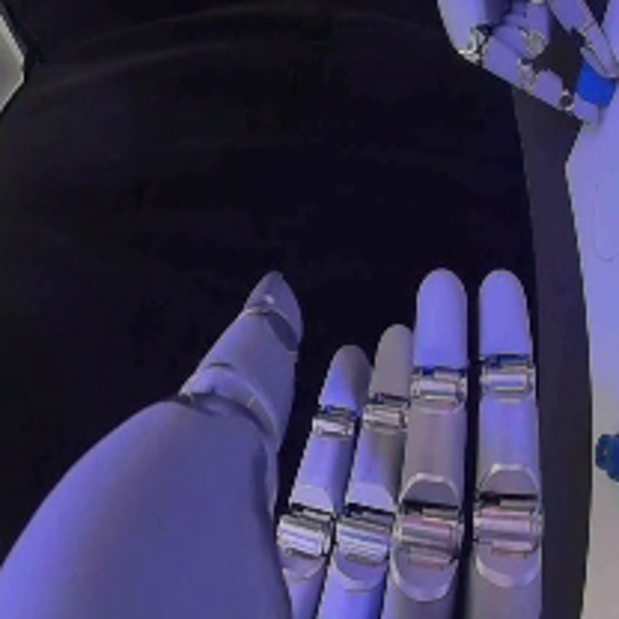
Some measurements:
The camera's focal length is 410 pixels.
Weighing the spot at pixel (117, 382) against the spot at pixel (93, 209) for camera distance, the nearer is the spot at pixel (117, 382).
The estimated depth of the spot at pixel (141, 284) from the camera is 66.7 centimeters.
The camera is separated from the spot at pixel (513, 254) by 59.3 centimeters.
